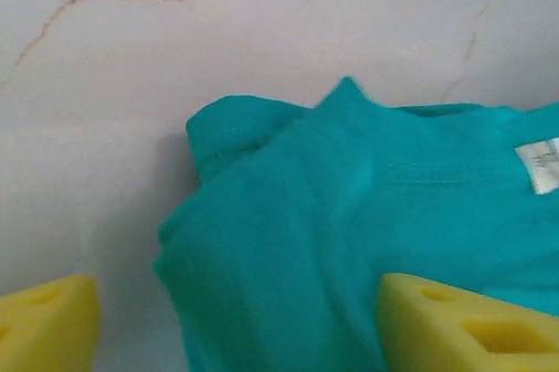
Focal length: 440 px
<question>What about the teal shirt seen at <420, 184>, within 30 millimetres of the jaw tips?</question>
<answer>no</answer>
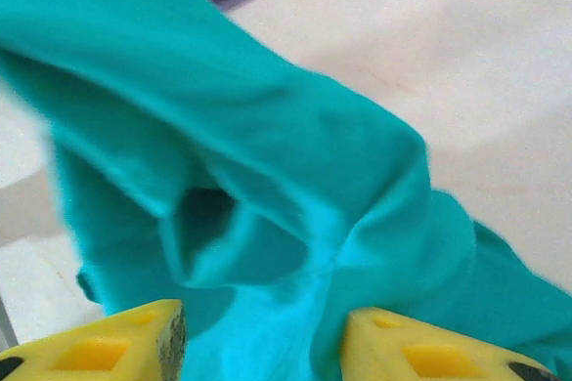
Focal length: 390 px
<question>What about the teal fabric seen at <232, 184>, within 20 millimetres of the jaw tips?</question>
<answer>no</answer>
